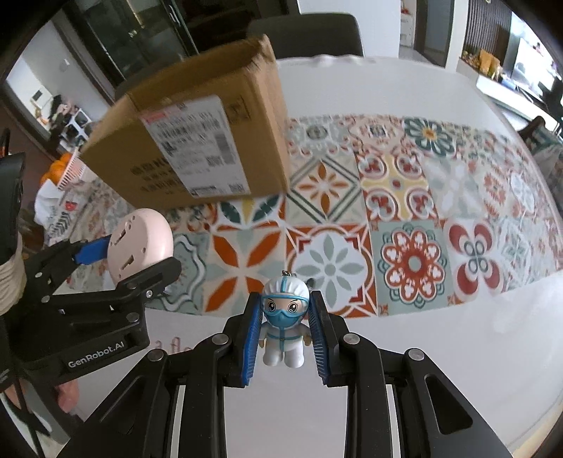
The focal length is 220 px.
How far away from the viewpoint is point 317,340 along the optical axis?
82 millimetres

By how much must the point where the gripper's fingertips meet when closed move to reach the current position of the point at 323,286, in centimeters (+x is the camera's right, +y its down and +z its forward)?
(3.8, 0.7, 7.9)

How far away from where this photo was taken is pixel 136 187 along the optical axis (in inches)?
8.70

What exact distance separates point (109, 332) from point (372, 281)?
0.700 feet

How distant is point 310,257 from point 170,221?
201 millimetres

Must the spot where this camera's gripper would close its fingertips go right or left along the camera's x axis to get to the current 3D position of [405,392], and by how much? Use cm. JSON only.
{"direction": "right", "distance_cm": 3.9}

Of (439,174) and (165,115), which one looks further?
(439,174)

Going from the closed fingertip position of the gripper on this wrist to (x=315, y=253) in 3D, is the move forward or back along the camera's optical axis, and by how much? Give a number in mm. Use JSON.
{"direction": "forward", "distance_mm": 94}

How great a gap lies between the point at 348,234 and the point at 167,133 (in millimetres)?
203

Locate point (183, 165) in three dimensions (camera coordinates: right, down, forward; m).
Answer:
(-0.103, -0.078, 0.193)

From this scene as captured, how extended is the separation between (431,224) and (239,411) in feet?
0.97

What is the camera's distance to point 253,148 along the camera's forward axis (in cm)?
17.9

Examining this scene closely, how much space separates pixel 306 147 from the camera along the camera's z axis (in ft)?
0.92

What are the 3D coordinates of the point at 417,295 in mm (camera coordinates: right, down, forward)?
(134, 53, 186)

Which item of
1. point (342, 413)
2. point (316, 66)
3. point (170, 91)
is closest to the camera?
point (342, 413)

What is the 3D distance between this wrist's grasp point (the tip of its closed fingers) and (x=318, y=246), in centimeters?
10.6

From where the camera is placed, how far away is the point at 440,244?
0.20m

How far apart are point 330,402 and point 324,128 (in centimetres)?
34.7

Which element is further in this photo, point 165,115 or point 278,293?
point 165,115

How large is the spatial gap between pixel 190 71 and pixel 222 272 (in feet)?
0.89

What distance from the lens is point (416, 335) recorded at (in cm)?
17.1

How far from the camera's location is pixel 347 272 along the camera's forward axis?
0.687 ft

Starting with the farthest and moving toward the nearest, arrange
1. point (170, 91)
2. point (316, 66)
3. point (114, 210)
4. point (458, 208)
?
point (316, 66), point (114, 210), point (170, 91), point (458, 208)

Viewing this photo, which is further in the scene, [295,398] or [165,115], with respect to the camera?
[295,398]

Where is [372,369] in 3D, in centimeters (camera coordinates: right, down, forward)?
(2.8, 4.0, 5.6)

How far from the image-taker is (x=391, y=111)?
0.937 feet

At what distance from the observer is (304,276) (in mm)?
216
